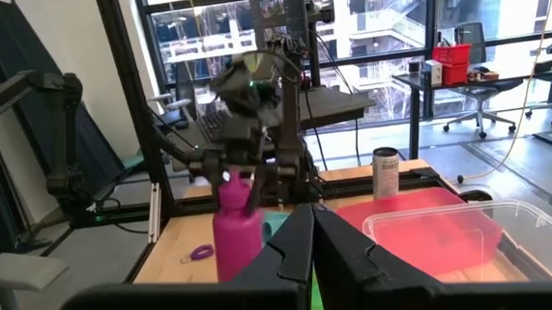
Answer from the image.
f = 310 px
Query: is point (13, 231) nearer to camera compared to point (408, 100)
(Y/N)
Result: Y
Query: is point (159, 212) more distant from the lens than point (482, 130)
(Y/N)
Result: N
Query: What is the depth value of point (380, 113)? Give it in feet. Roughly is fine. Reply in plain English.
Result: Point (380, 113) sits about 12 ft away.
